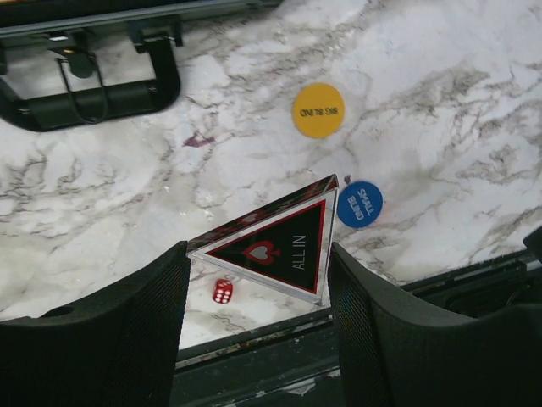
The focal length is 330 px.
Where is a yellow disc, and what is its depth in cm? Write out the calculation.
Pixel: (318, 105)
Edges: (318, 83), (318, 137)
Apparent size = 137 - 83 = 54 px
Real size ≈ 4.7 cm
Depth = focal length × real size / apparent size = 330 × 4.7 / 54 = 28.7 cm
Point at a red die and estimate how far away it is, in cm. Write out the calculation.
Pixel: (223, 292)
Edges: (223, 279), (223, 303)
Apparent size = 303 - 279 = 24 px
Real size ≈ 2.3 cm
Depth = focal length × real size / apparent size = 330 × 2.3 / 24 = 31.6 cm
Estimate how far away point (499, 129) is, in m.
0.341
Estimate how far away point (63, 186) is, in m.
0.284
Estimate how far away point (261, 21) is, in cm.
27.2
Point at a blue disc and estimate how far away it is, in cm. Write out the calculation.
Pixel: (360, 203)
Edges: (342, 221), (376, 187)
Apparent size = √((376 - 342)² + (221 - 187)²) = 48 px
Real size ≈ 4.8 cm
Depth = focal length × real size / apparent size = 330 × 4.8 / 48 = 33.0 cm
